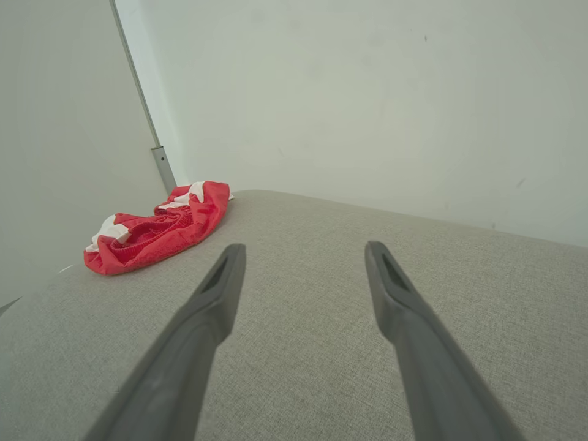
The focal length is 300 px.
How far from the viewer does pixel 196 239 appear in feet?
1.376

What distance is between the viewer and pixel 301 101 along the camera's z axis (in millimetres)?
721

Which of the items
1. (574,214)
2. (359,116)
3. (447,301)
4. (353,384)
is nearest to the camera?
(353,384)

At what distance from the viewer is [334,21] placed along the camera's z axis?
1.915ft

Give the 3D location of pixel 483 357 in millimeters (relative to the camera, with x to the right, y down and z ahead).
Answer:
(140, 102, 211)

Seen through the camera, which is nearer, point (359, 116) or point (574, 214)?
point (574, 214)

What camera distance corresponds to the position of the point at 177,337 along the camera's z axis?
2.84 inches

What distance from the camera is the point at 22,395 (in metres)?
0.261

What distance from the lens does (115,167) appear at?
103.2cm

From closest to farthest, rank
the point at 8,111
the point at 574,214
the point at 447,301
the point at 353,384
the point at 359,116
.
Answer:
the point at 353,384
the point at 447,301
the point at 574,214
the point at 359,116
the point at 8,111

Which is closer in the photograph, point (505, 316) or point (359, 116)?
point (505, 316)

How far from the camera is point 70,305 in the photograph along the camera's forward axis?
0.358m

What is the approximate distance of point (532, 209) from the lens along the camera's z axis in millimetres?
494

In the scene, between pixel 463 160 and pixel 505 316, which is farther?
pixel 463 160

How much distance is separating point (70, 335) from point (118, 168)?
864 millimetres

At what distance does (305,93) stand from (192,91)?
1.502 ft

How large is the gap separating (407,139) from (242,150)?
1.727 feet

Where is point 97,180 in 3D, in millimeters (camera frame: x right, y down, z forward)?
(-636, -128, 1003)

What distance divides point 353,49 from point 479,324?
0.552 meters

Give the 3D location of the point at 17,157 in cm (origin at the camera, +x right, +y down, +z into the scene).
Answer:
(-75.4, -17.3, 83.6)

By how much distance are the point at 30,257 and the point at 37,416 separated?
0.874 meters

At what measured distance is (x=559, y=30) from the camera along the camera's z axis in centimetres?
37.4

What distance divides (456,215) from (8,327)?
0.713m
